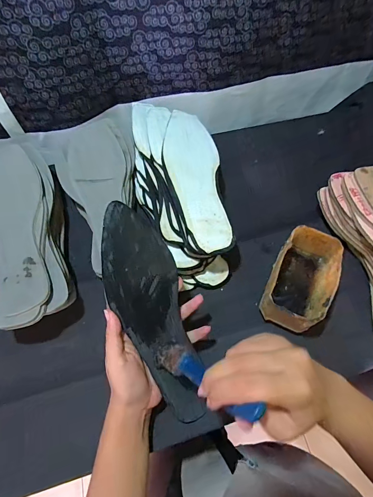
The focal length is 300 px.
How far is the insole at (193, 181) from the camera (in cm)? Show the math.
Endpoints: (175, 110), (222, 249)
Actual span ≈ 22.1 cm
Span in pixels = √((222 − 175)² + (249 − 110)²) = 147 px
Distance from the camera = focal length × actual span ÷ span in pixels = 300 × 22.1 ÷ 147 = 45.1 cm
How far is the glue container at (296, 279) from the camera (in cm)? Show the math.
Endpoints: (323, 232), (282, 327)
Actual span ≈ 13.9 cm
Span in pixels = √((323 − 282)² + (327 − 232)²) = 103 px
Distance from the camera = focal length × actual span ÷ span in pixels = 300 × 13.9 ÷ 103 = 40.5 cm
